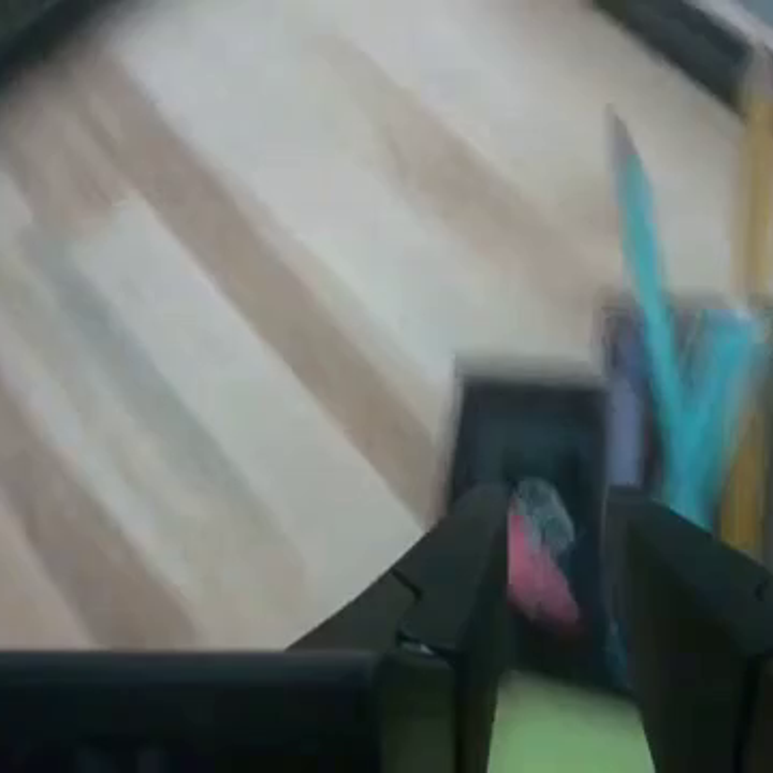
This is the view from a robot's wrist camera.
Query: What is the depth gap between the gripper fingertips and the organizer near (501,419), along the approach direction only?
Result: Around 16.5 centimeters to go.
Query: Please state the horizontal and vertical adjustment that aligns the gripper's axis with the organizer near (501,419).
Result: Shift 0.7 centimeters left and 5.6 centimeters down.
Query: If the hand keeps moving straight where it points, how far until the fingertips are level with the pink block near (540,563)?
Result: 12.2 centimeters or so.
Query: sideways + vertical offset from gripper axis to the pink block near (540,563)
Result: Move 0.7 centimeters right and 9.5 centimeters down.
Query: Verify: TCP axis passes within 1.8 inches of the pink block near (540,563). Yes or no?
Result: no
